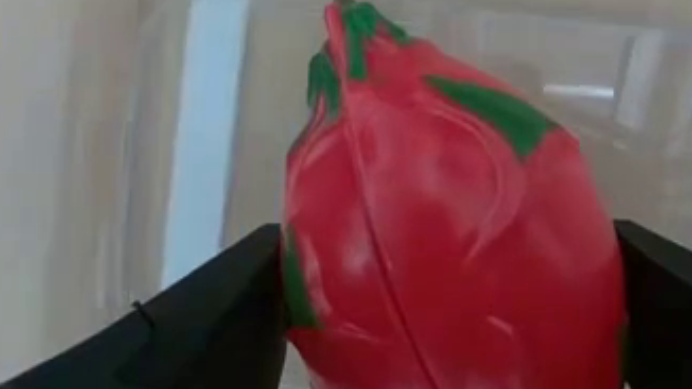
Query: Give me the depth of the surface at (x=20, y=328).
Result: 156 mm.
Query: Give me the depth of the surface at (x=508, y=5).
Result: 129 mm.
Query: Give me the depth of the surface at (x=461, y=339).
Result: 78 mm.
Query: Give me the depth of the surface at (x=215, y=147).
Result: 142 mm.
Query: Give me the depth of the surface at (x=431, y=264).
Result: 78 mm.
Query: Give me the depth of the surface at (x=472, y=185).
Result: 78 mm.
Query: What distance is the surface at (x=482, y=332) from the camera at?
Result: 78 mm.
